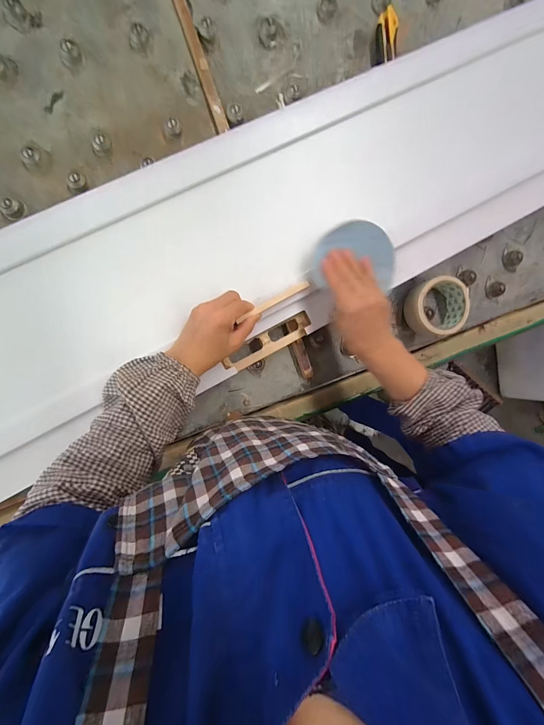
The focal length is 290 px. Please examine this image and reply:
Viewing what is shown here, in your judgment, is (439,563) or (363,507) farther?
(363,507)

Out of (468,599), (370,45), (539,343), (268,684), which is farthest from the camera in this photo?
(539,343)

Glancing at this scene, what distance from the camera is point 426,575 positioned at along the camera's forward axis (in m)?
0.18

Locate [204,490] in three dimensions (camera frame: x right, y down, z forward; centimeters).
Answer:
(-5.3, 10.2, 22.8)

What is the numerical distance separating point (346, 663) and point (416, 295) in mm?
458

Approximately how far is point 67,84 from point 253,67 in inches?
10.45

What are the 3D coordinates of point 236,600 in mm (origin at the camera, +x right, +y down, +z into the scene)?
(-21, 140, 168)

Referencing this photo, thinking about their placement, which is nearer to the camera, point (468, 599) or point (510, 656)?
point (510, 656)

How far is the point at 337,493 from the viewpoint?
0.757 feet

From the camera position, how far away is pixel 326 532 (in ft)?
0.66

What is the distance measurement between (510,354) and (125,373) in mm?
1625

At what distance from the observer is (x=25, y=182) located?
396 mm

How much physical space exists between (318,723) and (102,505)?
0.781ft

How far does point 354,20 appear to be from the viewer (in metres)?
0.45

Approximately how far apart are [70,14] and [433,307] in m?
0.69

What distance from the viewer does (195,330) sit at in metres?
0.33

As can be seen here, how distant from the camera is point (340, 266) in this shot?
375mm

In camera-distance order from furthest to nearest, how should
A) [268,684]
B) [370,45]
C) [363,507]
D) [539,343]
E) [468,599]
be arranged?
[539,343] → [370,45] → [363,507] → [468,599] → [268,684]

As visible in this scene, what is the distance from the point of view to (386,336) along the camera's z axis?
364 millimetres

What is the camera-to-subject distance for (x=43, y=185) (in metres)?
0.40

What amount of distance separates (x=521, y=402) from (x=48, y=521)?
6.343 feet

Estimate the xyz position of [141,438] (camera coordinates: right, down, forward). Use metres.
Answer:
(-0.140, 0.081, 0.307)

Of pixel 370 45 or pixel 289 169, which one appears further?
pixel 370 45
